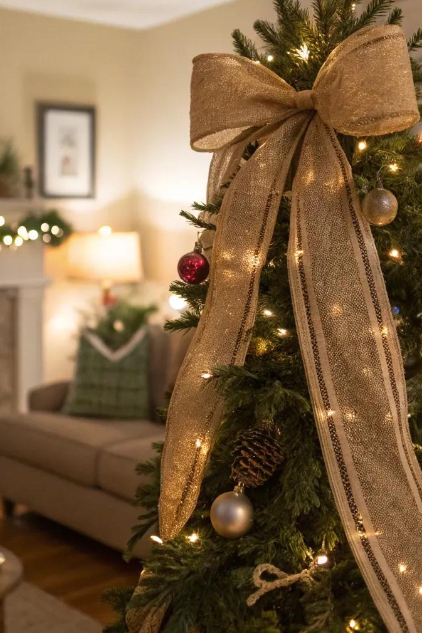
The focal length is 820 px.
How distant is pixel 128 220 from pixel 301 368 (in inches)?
178

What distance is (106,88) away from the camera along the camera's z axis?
548 cm

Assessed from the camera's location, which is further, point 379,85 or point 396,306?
point 396,306

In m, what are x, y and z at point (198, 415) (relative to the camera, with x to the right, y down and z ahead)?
(-0.02, 0.15, 1.28)

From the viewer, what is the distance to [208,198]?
1.47 metres

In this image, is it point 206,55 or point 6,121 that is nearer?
point 206,55

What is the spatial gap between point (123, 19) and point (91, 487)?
317cm

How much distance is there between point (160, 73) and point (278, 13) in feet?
13.6

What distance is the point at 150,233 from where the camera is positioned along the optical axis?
5.58 meters

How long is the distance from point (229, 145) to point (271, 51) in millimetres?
191

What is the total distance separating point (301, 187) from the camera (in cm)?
124

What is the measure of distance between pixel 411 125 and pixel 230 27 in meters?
3.91

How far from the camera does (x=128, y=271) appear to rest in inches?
198

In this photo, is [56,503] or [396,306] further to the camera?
[56,503]

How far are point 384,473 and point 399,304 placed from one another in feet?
1.11

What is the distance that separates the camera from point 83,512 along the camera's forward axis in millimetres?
3581

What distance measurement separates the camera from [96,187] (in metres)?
5.48

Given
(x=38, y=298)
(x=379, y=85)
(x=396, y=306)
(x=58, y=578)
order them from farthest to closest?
(x=38, y=298) → (x=58, y=578) → (x=396, y=306) → (x=379, y=85)

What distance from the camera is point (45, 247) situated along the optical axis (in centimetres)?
512

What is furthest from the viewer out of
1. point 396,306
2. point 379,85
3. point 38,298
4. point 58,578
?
point 38,298

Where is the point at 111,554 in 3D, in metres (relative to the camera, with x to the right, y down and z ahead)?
(-0.43, 1.03, 3.66)

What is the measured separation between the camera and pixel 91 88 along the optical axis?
5.41 metres

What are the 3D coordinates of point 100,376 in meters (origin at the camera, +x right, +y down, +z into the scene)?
(-0.54, 0.29, 4.00)
